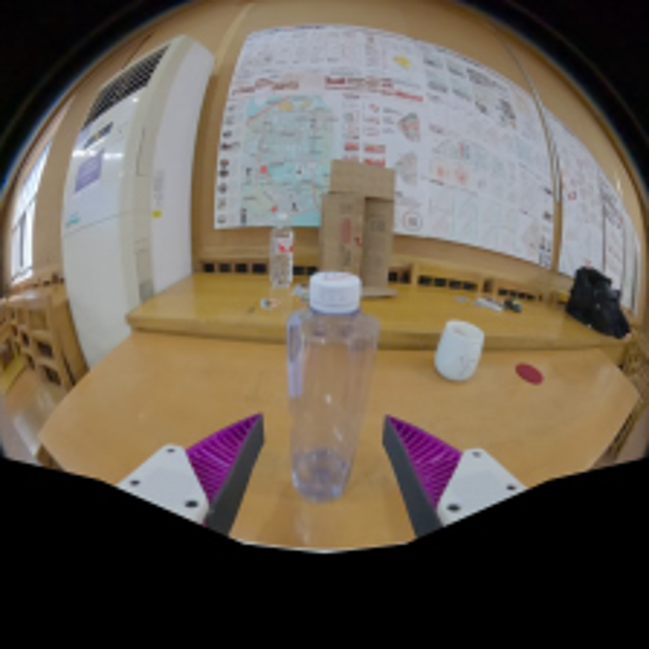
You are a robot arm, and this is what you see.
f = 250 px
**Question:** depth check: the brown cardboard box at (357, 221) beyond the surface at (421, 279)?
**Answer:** No

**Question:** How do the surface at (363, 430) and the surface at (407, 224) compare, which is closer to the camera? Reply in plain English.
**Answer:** Looks like the surface at (363, 430).

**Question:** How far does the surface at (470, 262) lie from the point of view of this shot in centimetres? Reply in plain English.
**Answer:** 95.1 cm, roughly.

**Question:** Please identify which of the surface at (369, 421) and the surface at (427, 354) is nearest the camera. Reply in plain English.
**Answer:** The surface at (369, 421).

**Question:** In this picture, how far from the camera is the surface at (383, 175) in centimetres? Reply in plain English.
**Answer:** Roughly 67.2 cm.

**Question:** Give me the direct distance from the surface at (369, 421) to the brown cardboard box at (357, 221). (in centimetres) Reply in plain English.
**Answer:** Best guess: 57.2 cm.

